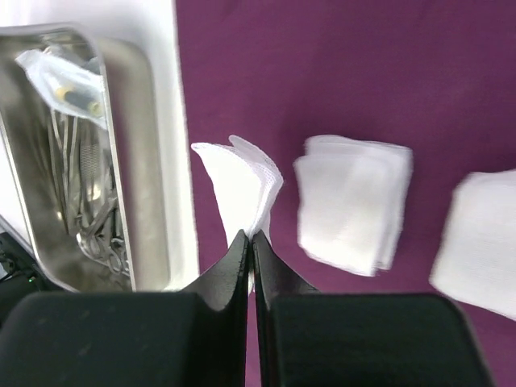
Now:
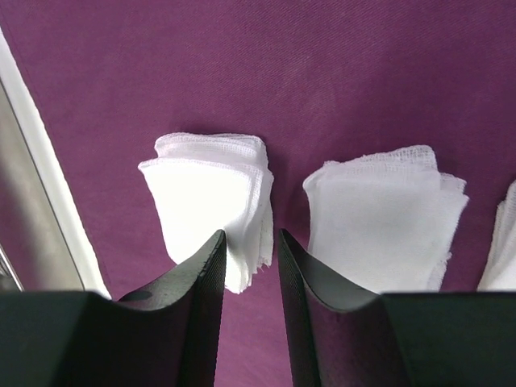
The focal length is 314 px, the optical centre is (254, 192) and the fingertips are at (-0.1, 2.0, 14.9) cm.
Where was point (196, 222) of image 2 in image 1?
[336, 215]
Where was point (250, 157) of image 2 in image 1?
[398, 164]
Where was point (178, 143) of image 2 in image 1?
[332, 145]
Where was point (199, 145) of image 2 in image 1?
[352, 148]
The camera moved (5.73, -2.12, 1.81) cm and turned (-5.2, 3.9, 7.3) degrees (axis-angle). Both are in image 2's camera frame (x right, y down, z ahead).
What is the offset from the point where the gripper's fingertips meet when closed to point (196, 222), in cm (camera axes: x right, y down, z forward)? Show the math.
Same point in image 1: (336, 215)
Lens distortion: small
Corrected for the turn = (336, 215) rotated by (5.2, -3.9, -7.3) degrees = (314, 177)
Parallax in x = 314 - 196 = 118 px
Pixels from centre = 314 - 254 = 60 px
Depth = (focal length * move right - pixels from centre * move ahead) / parallax = (314 * 5.73 - 60 * 1.81) / 118 = (1799.22 - 108.6) / 118 = 1690.62 / 118 = 14.3 cm
Right of the camera = (x - centre x) * depth / focal length = (196 - 254) * 14.3 / 314 = -2.6 cm
Down from the camera = (y - centre y) * depth / focal length = (222 - 192) * 14.3 / 314 = 1.4 cm
From the fingertips = (right, down, depth) - fingertips = (-2.6, 1.4, 14.3) - (-0.1, 2.0, 14.9) = (-2.5, -0.6, -0.6) cm
Is that point where the fingertips would close? maybe
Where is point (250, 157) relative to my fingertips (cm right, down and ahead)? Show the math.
Same point in image 1: (398, 164)
Lens distortion: small
Corrected for the turn = (398, 164) rotated by (5.2, -3.9, -7.3) degrees = (368, 120)
Parallax in x = 368 - 250 = 118 px
Pixels from centre = 368 - 254 = 114 px
Depth = (focal length * move right - pixels from centre * move ahead) / parallax = (314 * 5.73 - 114 * 1.81) / 118 = (1799.22 - 206.34) / 118 = 1592.88 / 118 = 13.5 cm
Right of the camera = (x - centre x) * depth / focal length = (250 - 254) * 13.5 / 314 = -0.2 cm
Down from the camera = (y - centre y) * depth / focal length = (157 - 192) * 13.5 / 314 = -1.5 cm
From the fingertips = (right, down, depth) - fingertips = (-0.2, -1.5, 13.5) - (-0.1, 2.0, 14.9) = (-0.1, -3.5, -1.4) cm
Is that point where the fingertips would close? no
